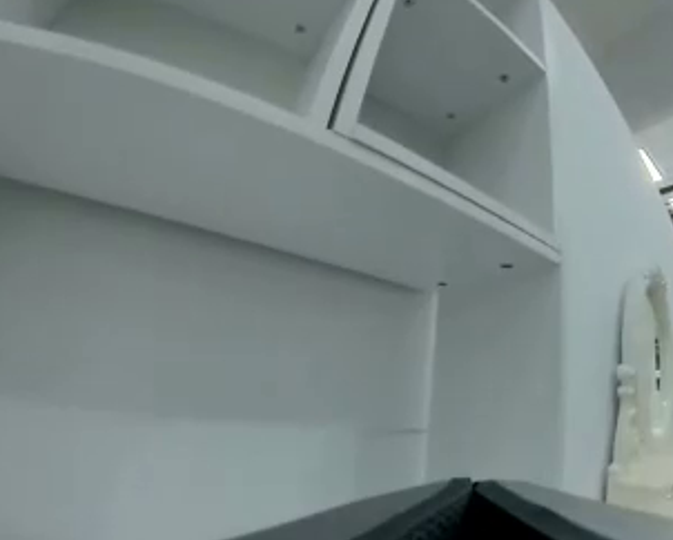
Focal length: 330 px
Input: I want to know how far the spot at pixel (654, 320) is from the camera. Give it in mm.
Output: Somewhere near 948 millimetres.
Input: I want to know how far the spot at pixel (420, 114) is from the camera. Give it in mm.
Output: Somewhere near 592 millimetres.
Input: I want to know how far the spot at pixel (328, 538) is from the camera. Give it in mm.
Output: Somewhere near 70 millimetres.
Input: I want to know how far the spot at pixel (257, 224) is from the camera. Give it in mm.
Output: Somewhere near 401 millimetres.
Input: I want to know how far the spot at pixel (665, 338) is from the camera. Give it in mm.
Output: Somewhere near 913 millimetres.
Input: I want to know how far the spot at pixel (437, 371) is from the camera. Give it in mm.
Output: Somewhere near 500 millimetres.
